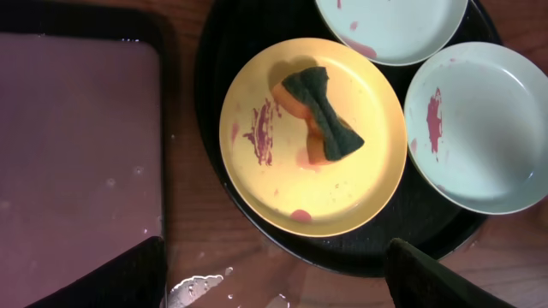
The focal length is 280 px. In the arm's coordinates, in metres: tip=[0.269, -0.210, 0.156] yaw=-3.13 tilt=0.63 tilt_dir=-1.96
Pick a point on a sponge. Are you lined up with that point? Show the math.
Sponge: at (321, 113)
Where the gripper would land, going straight down: (226, 211)
Gap right in the picture ≈ 0.075 m
Gap up in the picture ≈ 0.085 m
Picture right, in the arm's axes = (cos(yaw), sin(yaw)) = (cos(-3.13), sin(-3.13)) = (-1.000, -0.012)
Picture up, in the arm's axes = (-sin(yaw), cos(yaw)) = (0.012, -1.000)
Move = gap right × picture right + gap up × picture up = 0.075 × (-1.000, -0.012) + 0.085 × (0.012, -1.000) = (-0.074, -0.086) m
New position = tip + move = (0.269, -0.210) + (-0.074, -0.086) = (0.195, -0.296) m
Distance to move = √((-0.074)² + (-0.086)²) = 0.113 m
Lined up (within 0.02 m)? 0.113 ≥ 0.02, so no
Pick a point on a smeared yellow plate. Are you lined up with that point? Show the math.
Smeared yellow plate: at (342, 188)
Where the gripper would land, going straight down: (226, 211)
Gap right in the picture ≈ 0.111 m
Gap up in the picture ≈ 0.021 m
Picture right, in the arm's axes = (cos(yaw), sin(yaw)) = (cos(-3.13), sin(-3.13)) = (-1.000, -0.012)
Picture up, in the arm's axes = (-sin(yaw), cos(yaw)) = (0.012, -1.000)
Move = gap right × picture right + gap up × picture up = 0.111 × (-1.000, -0.012) + 0.021 × (0.012, -1.000) = (-0.111, -0.022) m
New position = tip + move = (0.269, -0.210) + (-0.111, -0.022) = (0.158, -0.232) m
Distance to move = √((-0.111)² + (-0.022)²) = 0.113 m
Lined up (within 0.02 m)? 0.113 ≥ 0.02, so no
